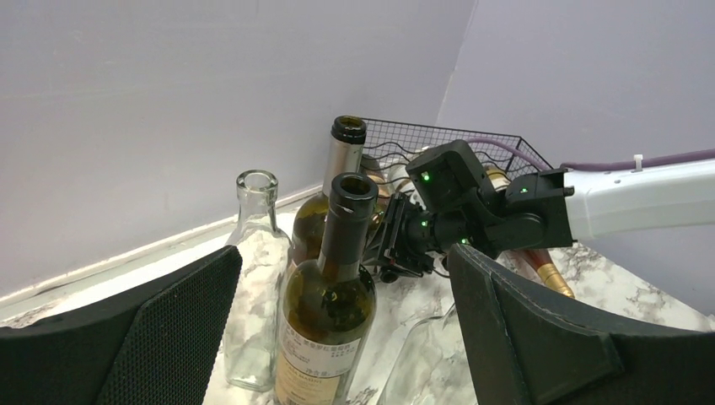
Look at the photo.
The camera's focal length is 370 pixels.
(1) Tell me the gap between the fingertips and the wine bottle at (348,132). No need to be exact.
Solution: 16 cm away.
